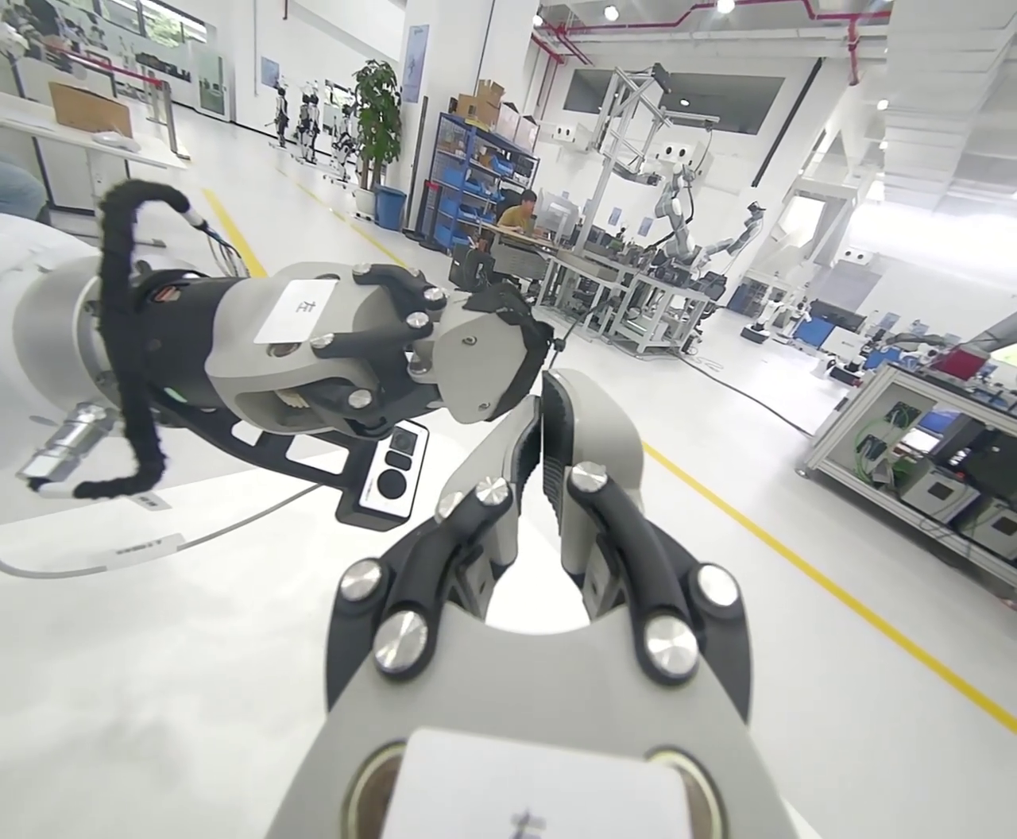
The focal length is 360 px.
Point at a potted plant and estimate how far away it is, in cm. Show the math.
Position in the image: (376, 91)
Opposite edges: (359, 138), (400, 138)
Apparent span = 400 - 359 = 41 px
Real span ~ 53.6 cm
Depth = focal length * real span / apparent span = 360 * 53.6 / 41 = 470.6 cm
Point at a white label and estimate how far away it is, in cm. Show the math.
Position in the image: (461, 785)
Opposite edges: (396, 783), (682, 783)
Apparent span = 682 - 396 = 286 px
Real span ~ 3.5 cm
Depth = focal length * real span / apparent span = 360 * 3.5 / 286 = 4.4 cm
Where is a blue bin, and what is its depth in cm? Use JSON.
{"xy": [390, 199], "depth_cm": 478.2}
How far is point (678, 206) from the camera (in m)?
3.335
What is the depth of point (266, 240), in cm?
309.2
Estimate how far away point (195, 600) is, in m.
0.299
